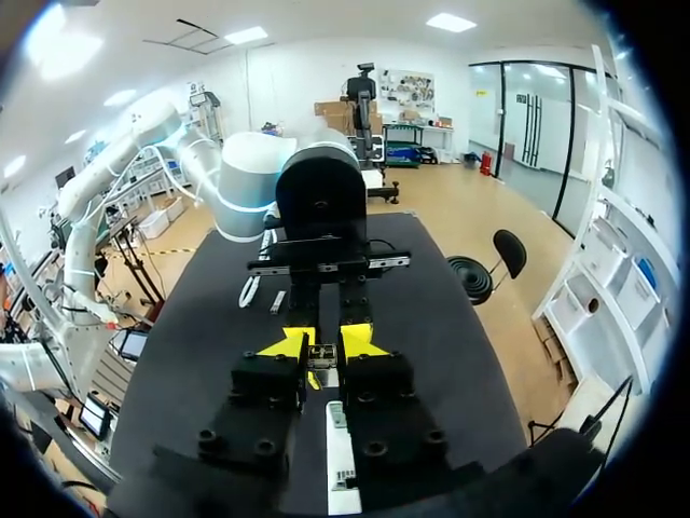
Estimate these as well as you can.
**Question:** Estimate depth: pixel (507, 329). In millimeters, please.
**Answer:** 1022 mm

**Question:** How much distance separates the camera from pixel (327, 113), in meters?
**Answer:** 2.743 m

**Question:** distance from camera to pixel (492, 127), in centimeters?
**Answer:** 287.8 cm

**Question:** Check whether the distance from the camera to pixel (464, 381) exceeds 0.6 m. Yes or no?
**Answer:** no

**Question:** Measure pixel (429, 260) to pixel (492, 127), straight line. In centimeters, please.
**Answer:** 423.1 cm

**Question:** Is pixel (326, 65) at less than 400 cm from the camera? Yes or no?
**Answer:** yes

